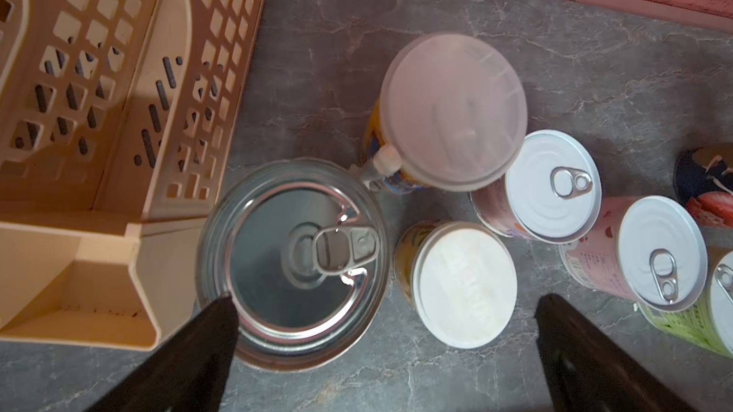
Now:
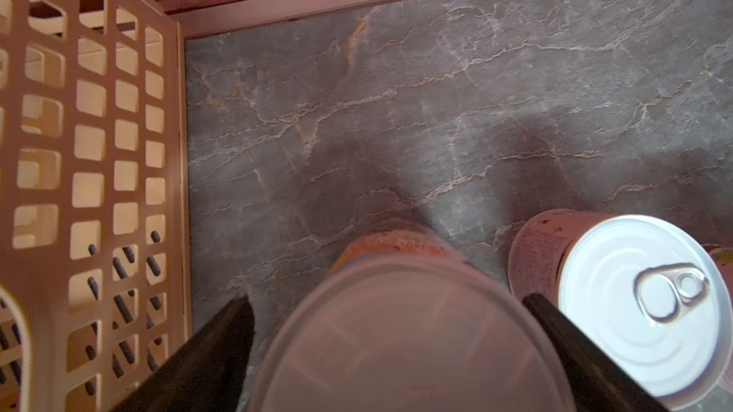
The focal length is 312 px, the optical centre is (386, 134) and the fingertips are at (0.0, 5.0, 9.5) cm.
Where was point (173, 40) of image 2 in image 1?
out of view
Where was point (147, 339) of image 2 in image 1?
[216, 122]
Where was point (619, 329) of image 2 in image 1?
[537, 194]
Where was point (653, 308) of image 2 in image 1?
[559, 188]
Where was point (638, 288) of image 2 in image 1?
[553, 175]
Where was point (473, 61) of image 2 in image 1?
[481, 33]
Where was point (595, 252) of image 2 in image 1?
[534, 147]
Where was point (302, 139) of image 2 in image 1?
[349, 40]
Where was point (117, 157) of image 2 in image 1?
out of view
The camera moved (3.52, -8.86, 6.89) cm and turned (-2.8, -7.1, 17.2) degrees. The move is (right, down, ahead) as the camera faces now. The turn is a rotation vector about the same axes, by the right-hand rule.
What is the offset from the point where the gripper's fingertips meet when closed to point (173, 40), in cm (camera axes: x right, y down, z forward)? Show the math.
Match in image 1: out of view, so can't triangulate
Depth: about 21.9 cm
Right of the camera: about -15.0 cm
Down from the camera: about -6.2 cm
Offset = (right, down, depth) - fingertips = (-15.0, -6.2, 21.9) - (0.0, 5.0, 9.5) = (-15.0, -11.2, 12.4) cm
Between the fingers? no
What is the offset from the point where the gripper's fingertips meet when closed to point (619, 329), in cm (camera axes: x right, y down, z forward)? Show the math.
Match in image 1: (537, 194)
Lens distortion: small
With the camera's turn undone = (537, 194) rotated by (2.8, 7.1, -17.2) degrees = (596, 126)
Shift in y = 126 - 329 = -203 px
Pixels from centre = 126 - 134 = -8 px
Depth = (focal length * move down - pixels from centre * move ahead) / shift = (312 * (-8.86) - (-8) * 6.89) / (-203) = (-2764.32 - (-55.12)) / (-203) = -2709.2 / (-203) = 13.3 cm
Right of the camera: about 10.0 cm
Down from the camera: about 7.8 cm
Offset = (right, down, depth) - fingertips = (10.0, 7.8, 13.3) - (0.0, 5.0, 9.5) = (10.0, 2.8, 3.8) cm
Between the fingers? no
